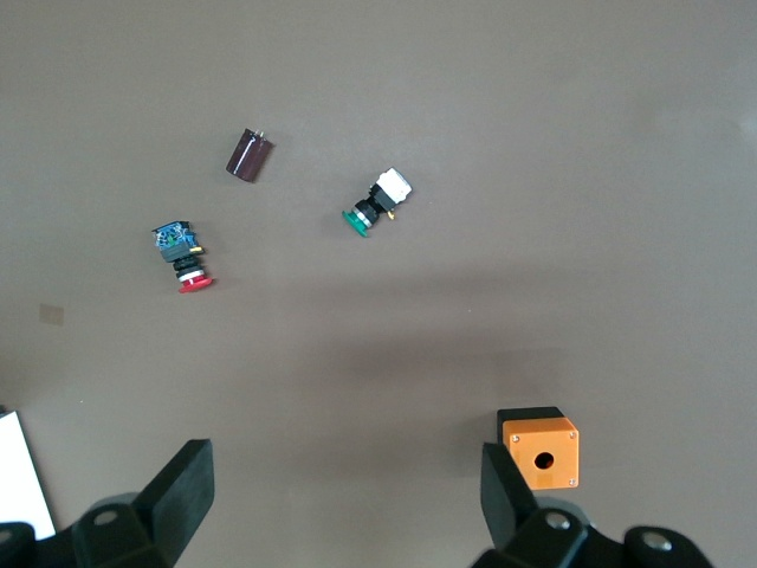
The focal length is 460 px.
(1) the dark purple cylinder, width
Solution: 3.2 cm
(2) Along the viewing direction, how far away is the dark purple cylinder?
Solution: 49.8 cm
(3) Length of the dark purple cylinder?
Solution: 5.4 cm
